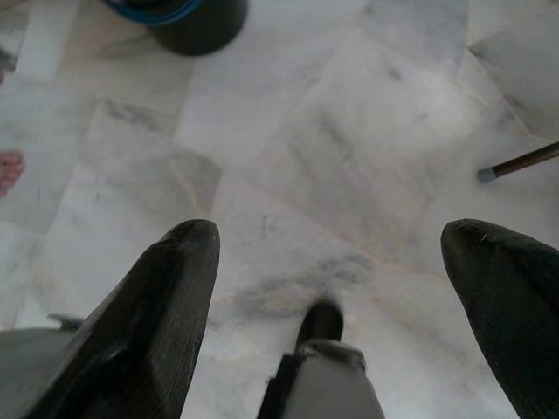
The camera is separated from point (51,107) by 81 centimetres.
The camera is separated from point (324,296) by 65 centimetres.
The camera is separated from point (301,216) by 68 centimetres.
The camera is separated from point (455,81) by 68 centimetres.
